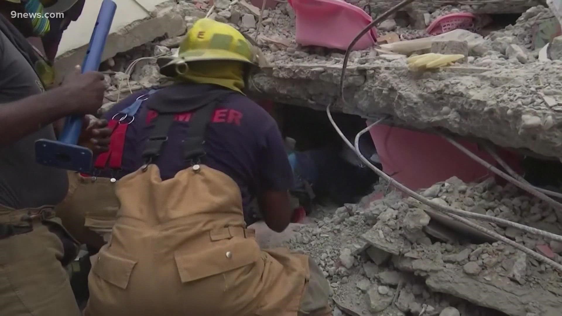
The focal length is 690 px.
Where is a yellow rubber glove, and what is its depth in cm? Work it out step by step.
Location: (432, 61)
Edge pixels: (408, 63), (463, 57)
Span in the image = sqrt((463 - 408)**2 + (63 - 57)**2) = 55 px
Physical span ~ 21.9 cm
Depth = focal length * physical span / span in the image = 690 * 21.9 / 55 = 274.7 cm
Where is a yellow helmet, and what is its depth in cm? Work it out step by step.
Location: (213, 47)
Edge pixels: (162, 58), (255, 46)
Span in the image = sqrt((255 - 162)**2 + (58 - 46)**2) = 94 px
Physical span ~ 37.2 cm
Depth = focal length * physical span / span in the image = 690 * 37.2 / 94 = 273.1 cm
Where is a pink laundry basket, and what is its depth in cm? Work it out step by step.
Location: (450, 23)
Edge pixels: (425, 29), (475, 17)
Span in the image = sqrt((475 - 425)**2 + (29 - 17)**2) = 51 px
Physical span ~ 25.0 cm
Depth = focal length * physical span / span in the image = 690 * 25.0 / 51 = 338.2 cm
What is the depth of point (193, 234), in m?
2.30
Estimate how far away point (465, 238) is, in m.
2.63
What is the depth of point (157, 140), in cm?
245.4
